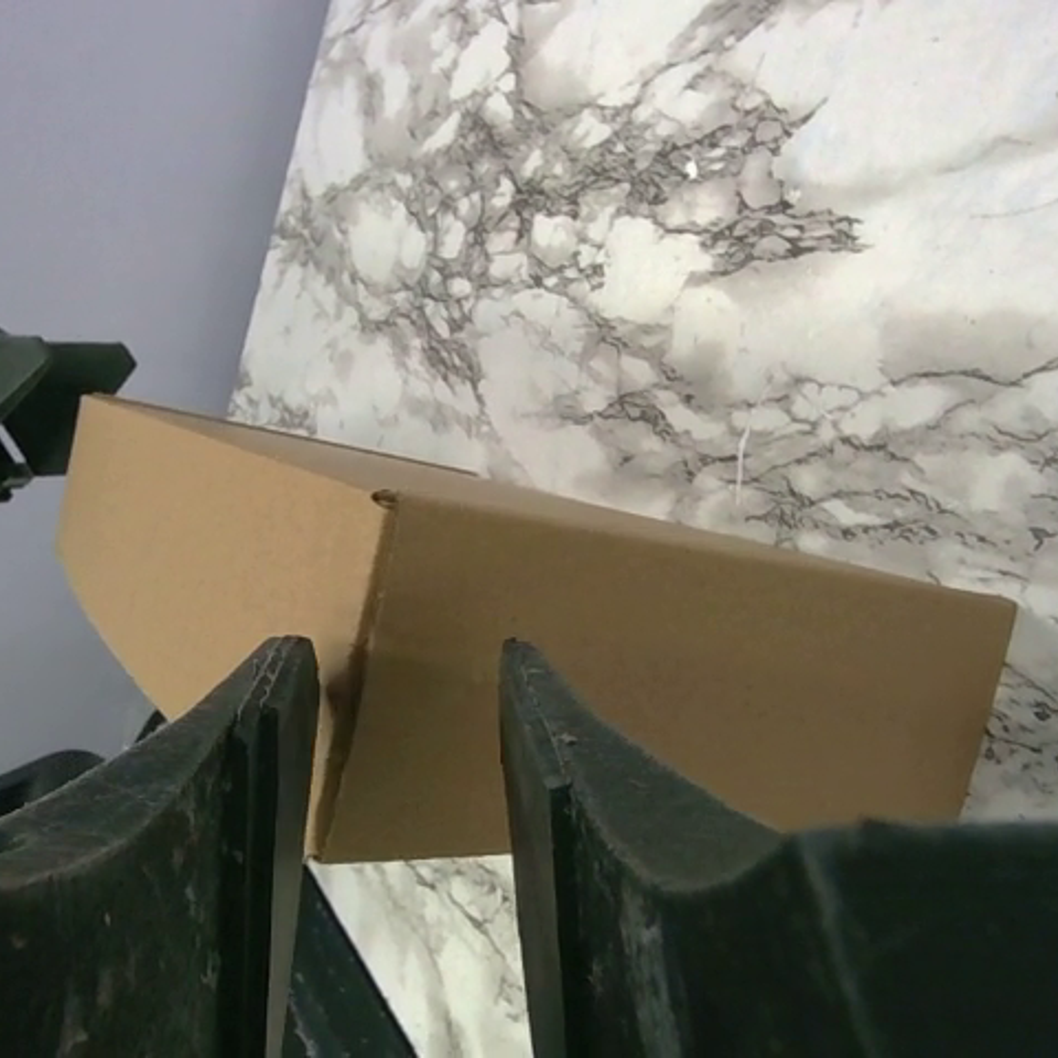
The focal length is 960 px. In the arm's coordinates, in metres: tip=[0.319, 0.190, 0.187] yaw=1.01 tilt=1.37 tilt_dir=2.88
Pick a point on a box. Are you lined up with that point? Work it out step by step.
Box: at (794, 671)
Where the gripper would land if it went straight down: (454, 662)
Offset right in the picture ≈ 0.000 m
Offset up in the picture ≈ 0.007 m
Picture right, in the arm's axes = (cos(yaw), sin(yaw)) = (cos(1.01), sin(1.01)) = (0.532, 0.847)
Picture up, in the arm's axes = (-sin(yaw), cos(yaw)) = (-0.847, 0.532)
Move = offset right · picture right + offset up · picture up = 0.000 · (0.532, 0.847) + 0.007 · (-0.847, 0.532) = (-0.006, 0.004) m
Target = tip + move = (0.319, 0.190) + (-0.006, 0.004) = (0.313, 0.194) m
Distance to move = √((-0.006)² + 0.004²) = 0.007 m
Lined up (within 0.02 m)? 0.007 < 0.02, so yes
